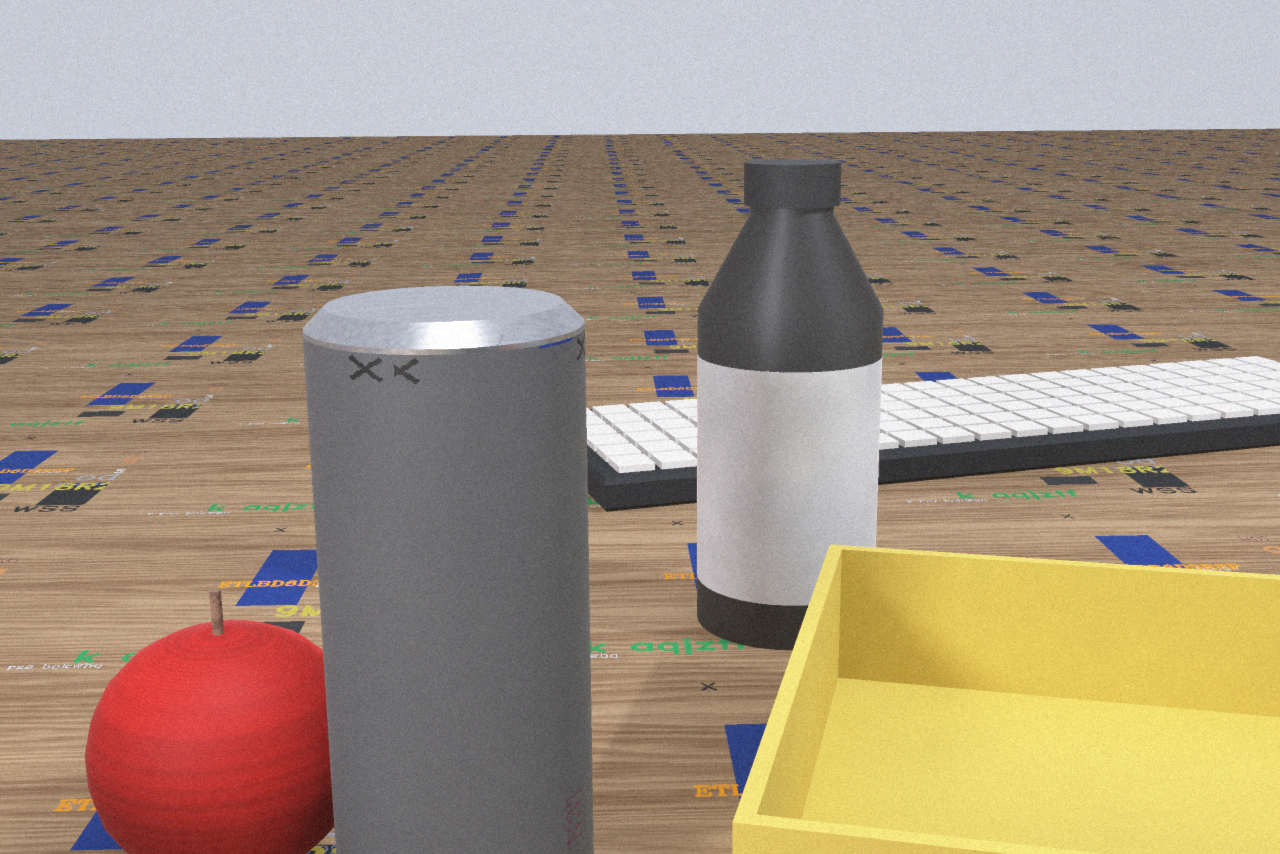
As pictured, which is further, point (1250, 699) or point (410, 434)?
point (1250, 699)

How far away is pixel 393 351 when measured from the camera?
24.5 centimetres

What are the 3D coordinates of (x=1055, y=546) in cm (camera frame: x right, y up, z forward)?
(15.9, -4.6, 54.4)

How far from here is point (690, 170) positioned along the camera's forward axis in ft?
9.010

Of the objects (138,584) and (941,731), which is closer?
(941,731)

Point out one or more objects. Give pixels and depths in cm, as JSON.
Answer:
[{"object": "bottle", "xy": [784, 406], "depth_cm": 42.9}]

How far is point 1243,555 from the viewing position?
0.532 metres

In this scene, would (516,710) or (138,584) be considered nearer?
(516,710)

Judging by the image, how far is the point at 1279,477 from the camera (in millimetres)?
634

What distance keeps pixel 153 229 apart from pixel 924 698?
1.518 metres

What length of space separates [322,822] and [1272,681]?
255 mm

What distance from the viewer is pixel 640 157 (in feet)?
10.514

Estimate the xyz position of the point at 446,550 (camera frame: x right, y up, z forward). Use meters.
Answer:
(-0.034, -0.022, 0.254)

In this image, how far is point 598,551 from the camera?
542 millimetres

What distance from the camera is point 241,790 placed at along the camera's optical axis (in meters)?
0.295

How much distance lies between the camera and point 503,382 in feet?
0.819

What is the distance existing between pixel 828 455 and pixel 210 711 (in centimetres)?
20.7

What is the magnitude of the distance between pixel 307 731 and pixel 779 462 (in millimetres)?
180
